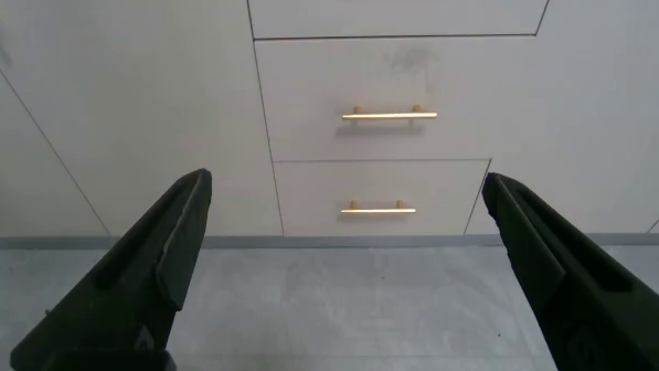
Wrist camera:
Am I right that the spot at 299,294 is closer to the camera than the spot at 215,92, or not? -> Nope.
Tell me the distance from the camera to the spot at 134,198. Answer in centimetres. -> Roughly 73.7 centimetres.
Work out which of the spot at 159,172 and the spot at 206,106 is closer to the camera. -> The spot at 206,106 is nearer.
dist the spot at 206,106 to the spot at 134,198, in centimetres? -> I'd say 29.6 centimetres.
Please tell me the depth of the spot at 493,140 as seen from the camera. Answer in centimetres. -> I'd estimate 65.7 centimetres.
Distance, the spot at 493,140 to the spot at 215,92, in centimetres? -> Approximately 49.3 centimetres.
